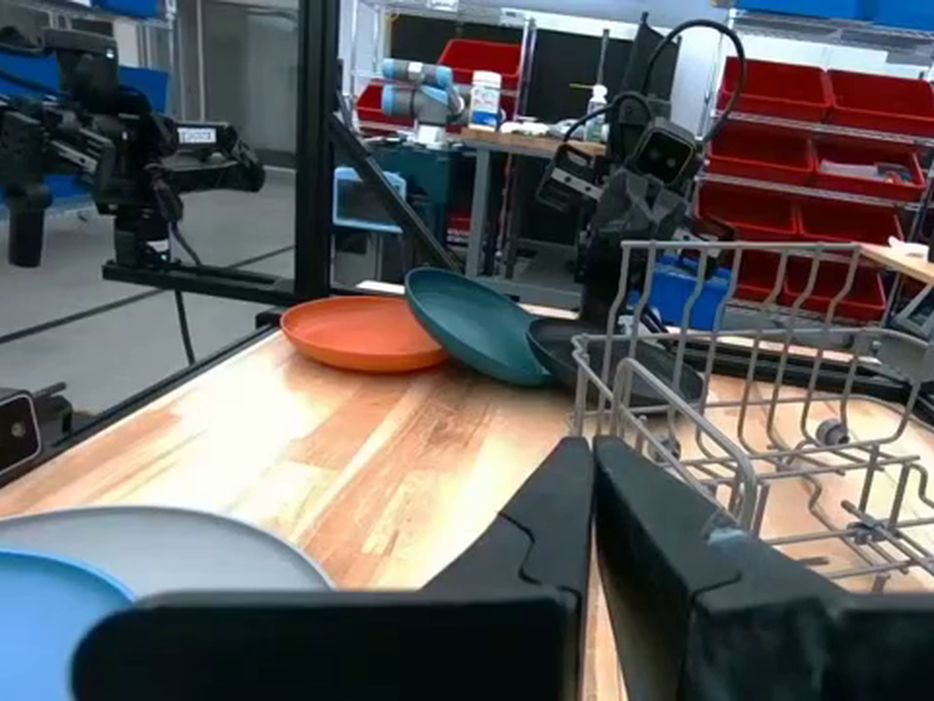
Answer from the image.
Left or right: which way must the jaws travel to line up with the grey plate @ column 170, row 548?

left

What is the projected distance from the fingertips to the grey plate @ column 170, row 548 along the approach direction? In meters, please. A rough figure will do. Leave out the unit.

0.19

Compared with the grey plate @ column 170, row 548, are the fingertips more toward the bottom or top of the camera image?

top

